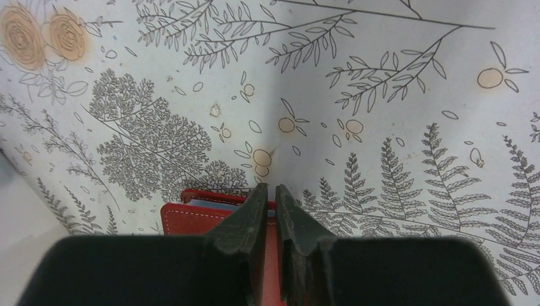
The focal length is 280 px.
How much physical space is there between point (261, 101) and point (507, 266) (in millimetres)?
146

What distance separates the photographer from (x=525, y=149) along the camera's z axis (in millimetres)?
114

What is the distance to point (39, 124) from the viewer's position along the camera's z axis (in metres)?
0.202

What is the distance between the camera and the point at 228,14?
0.132m

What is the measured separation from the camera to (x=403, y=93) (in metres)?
0.121

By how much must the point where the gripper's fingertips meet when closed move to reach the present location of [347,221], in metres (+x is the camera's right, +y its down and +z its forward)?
(0.042, 0.018, 0.002)

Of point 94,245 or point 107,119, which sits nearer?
point 94,245

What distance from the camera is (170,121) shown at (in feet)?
0.540

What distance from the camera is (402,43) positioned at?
114mm

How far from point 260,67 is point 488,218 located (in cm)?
13.0

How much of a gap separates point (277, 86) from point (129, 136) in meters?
0.107

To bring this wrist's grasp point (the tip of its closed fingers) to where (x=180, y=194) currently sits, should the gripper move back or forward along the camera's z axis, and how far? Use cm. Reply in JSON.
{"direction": "forward", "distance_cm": 3.2}

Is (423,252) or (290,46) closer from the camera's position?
(423,252)

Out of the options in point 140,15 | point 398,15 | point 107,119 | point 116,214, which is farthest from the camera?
point 116,214

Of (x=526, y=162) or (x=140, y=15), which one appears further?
(x=140, y=15)

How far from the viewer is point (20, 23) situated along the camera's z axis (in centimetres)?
17.4

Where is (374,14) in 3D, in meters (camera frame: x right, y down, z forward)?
(0.042, -0.059, 0.114)

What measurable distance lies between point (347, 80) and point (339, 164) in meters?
0.042

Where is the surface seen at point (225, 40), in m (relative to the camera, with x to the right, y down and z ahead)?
(-0.024, -0.058, 0.137)

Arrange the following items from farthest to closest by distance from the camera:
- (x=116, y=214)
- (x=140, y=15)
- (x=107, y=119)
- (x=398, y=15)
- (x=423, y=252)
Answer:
(x=116, y=214) > (x=107, y=119) > (x=140, y=15) > (x=398, y=15) > (x=423, y=252)

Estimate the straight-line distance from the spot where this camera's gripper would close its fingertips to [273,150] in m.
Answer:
0.021

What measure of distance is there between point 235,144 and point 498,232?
0.138 meters

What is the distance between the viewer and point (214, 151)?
162mm

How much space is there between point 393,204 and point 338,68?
0.240ft

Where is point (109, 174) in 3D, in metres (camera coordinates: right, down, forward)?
(-0.117, 0.014, 0.197)

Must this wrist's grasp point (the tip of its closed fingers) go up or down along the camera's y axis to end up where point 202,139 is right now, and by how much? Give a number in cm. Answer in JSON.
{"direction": "up", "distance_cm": 2.8}

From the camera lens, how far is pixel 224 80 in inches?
5.71
